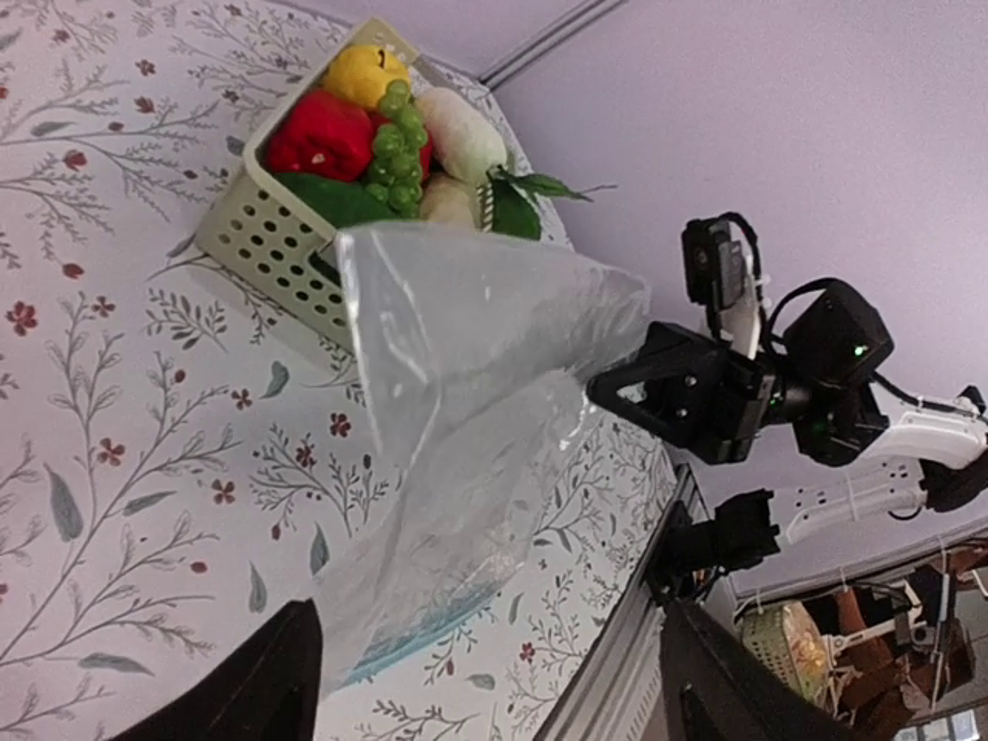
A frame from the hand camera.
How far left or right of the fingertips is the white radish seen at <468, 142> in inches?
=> left: 0.7 inches
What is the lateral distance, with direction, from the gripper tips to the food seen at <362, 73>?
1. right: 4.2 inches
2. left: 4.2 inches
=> 2. left: 4.2 inches
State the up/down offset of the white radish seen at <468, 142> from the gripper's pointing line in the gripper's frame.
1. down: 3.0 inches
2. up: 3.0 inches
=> 2. up: 3.0 inches
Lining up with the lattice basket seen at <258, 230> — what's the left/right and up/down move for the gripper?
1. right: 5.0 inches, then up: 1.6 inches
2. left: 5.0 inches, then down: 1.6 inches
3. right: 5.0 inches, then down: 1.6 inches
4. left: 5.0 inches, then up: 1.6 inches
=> 4. left: 5.0 inches, then up: 1.6 inches
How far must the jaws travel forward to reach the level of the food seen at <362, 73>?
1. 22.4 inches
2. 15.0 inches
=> 2. 15.0 inches
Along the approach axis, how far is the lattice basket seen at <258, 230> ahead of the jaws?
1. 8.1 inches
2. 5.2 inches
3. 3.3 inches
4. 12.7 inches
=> 1. 8.1 inches
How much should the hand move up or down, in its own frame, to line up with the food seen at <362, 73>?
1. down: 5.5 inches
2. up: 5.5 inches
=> 2. up: 5.5 inches
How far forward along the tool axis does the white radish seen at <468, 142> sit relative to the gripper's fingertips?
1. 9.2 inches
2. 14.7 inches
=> 2. 14.7 inches
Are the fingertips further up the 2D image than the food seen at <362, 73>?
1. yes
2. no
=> 2. no
